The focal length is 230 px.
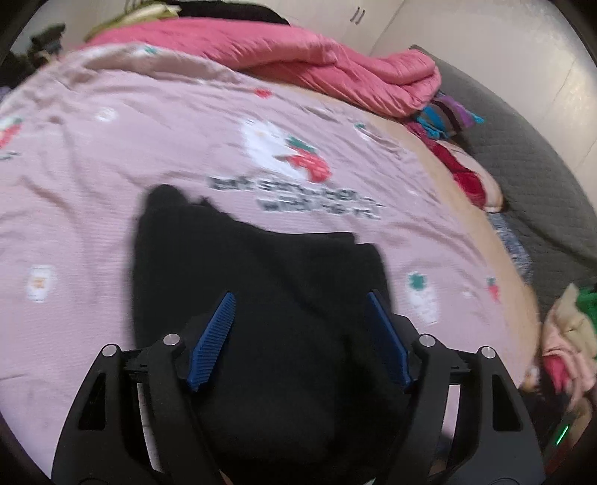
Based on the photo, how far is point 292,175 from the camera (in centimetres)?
30.9

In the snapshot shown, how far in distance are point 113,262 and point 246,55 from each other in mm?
611

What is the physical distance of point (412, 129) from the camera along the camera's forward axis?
101.2 cm

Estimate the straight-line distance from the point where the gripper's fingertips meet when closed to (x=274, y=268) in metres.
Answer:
0.037

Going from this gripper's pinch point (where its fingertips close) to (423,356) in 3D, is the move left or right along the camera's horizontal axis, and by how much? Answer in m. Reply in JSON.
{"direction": "right", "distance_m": 0.043}

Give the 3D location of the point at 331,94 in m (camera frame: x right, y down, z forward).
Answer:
(0.123, -0.529, 0.729)

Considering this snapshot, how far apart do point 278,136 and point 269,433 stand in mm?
385

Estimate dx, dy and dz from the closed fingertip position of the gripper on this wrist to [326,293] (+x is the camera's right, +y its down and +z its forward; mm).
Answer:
(20, 6, 32)

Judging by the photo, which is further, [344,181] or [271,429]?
[344,181]

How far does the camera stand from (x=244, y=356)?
4.49 inches

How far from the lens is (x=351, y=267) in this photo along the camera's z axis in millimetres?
183

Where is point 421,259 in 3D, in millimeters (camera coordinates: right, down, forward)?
(187, 33, 315)

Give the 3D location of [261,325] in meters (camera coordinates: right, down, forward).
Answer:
(-0.022, 0.053, 0.131)

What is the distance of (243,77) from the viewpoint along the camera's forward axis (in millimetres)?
483

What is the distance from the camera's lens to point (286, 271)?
16.2cm

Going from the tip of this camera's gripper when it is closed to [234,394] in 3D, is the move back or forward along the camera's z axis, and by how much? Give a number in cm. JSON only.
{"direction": "back", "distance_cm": 3.4}

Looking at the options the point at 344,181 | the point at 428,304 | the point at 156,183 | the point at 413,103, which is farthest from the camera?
the point at 413,103

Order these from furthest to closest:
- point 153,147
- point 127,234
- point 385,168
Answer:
point 385,168 > point 153,147 > point 127,234

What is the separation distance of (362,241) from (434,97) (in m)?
1.362

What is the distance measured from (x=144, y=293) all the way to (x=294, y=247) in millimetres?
114

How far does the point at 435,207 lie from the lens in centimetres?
45.5

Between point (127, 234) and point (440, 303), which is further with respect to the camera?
point (440, 303)

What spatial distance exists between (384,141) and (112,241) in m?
0.638

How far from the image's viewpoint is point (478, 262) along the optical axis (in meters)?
0.404

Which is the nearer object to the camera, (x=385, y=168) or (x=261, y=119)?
(x=261, y=119)

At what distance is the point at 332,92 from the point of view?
72.4 centimetres

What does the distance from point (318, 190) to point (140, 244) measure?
9.16 inches
